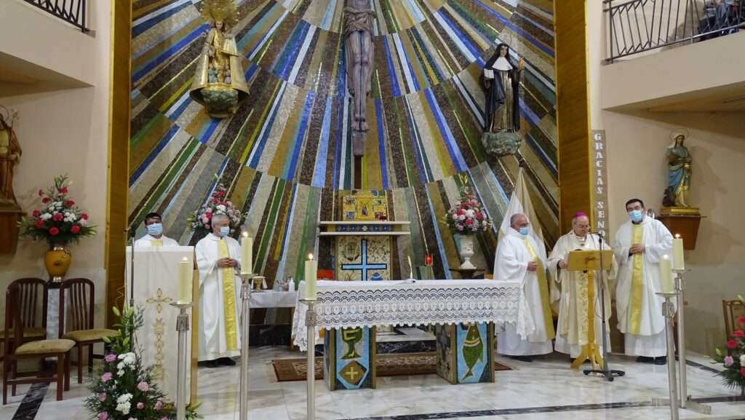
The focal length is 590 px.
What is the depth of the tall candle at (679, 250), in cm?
398.4
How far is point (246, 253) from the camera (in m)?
3.602
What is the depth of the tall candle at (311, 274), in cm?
354.3
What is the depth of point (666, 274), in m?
3.725
